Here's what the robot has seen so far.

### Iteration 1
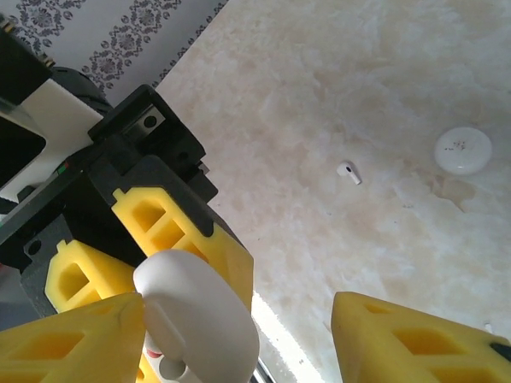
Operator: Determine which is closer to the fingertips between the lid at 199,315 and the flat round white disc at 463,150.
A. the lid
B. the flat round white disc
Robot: A. the lid

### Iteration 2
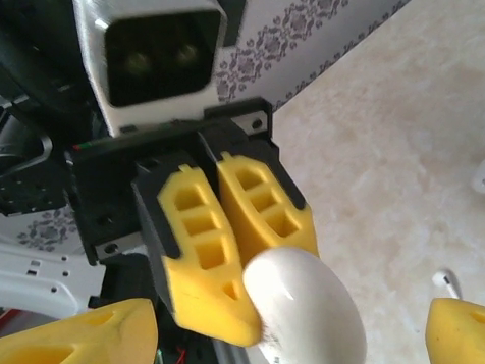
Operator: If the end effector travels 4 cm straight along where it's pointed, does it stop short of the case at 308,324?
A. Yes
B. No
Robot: B. No
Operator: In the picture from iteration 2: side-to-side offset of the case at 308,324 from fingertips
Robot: 0.5 cm right
